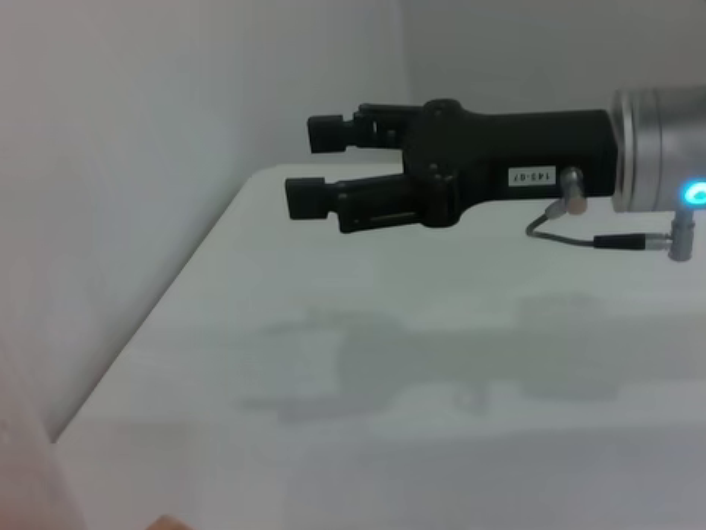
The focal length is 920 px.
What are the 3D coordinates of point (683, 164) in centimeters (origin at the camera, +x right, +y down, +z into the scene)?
(12.0, -3.6, 33.7)

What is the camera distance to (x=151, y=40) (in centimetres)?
61.2

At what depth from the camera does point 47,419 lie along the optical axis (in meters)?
0.522

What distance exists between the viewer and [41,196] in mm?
509

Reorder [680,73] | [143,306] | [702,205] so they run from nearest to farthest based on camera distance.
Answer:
[702,205] < [143,306] < [680,73]

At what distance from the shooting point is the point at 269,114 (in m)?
0.794

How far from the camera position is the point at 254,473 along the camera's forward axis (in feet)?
1.535

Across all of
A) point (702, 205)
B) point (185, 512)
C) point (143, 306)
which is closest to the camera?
point (702, 205)

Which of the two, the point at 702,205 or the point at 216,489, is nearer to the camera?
the point at 702,205

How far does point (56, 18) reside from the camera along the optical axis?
0.518 m

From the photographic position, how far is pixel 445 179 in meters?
0.336

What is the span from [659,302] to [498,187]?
0.770 ft

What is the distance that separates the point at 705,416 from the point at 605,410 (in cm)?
4.7

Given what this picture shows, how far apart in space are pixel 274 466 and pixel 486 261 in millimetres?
212

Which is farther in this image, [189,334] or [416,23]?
[416,23]

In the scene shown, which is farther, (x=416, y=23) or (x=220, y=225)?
(x=416, y=23)

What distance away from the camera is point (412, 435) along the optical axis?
0.475m

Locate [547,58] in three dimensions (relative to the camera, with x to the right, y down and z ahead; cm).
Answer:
(22.0, -23.4, 105.4)

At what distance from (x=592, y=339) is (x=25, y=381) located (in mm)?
312

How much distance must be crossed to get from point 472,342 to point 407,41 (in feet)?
2.117

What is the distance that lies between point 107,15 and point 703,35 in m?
0.673

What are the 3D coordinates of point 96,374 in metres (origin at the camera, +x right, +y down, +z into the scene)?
(-0.156, 0.067, 0.566)

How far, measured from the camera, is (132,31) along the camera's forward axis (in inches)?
23.28
